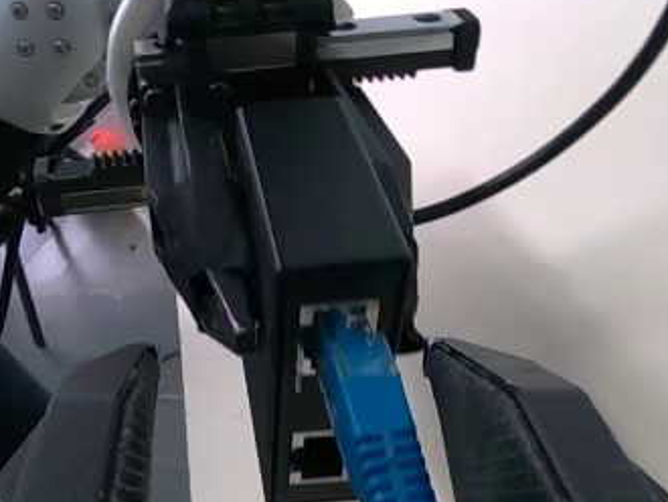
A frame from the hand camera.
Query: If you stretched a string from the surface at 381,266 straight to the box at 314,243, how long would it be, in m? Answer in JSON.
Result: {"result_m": 0.010}
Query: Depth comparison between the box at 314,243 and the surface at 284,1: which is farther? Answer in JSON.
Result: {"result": "surface at 284,1"}
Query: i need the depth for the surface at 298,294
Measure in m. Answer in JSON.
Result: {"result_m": 0.112}
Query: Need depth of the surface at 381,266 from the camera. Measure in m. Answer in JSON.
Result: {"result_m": 0.113}
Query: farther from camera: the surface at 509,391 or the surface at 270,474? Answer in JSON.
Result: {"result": "surface at 270,474"}
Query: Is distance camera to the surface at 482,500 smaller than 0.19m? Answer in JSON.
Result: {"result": true}
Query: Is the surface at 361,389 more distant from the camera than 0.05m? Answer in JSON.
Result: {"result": true}
